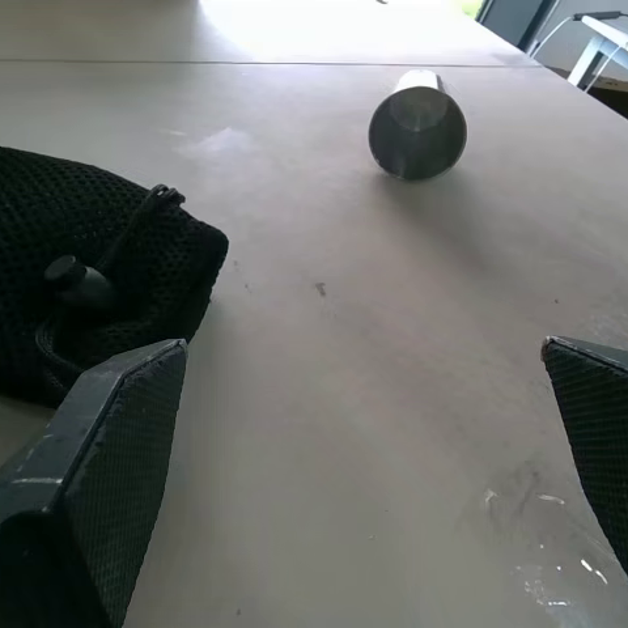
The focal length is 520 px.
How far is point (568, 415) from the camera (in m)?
0.10
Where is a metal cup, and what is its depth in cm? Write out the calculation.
Pixel: (418, 124)
Endpoints: (387, 172), (448, 95)
Apparent span = √((448 − 387)² + (172 − 95)²) = 98 px
True span ≈ 5.5 cm
Distance = focal length × true span / apparent span = 520 × 5.5 / 98 = 29.2 cm
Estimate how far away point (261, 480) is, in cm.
15.0
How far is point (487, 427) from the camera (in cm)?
19.9
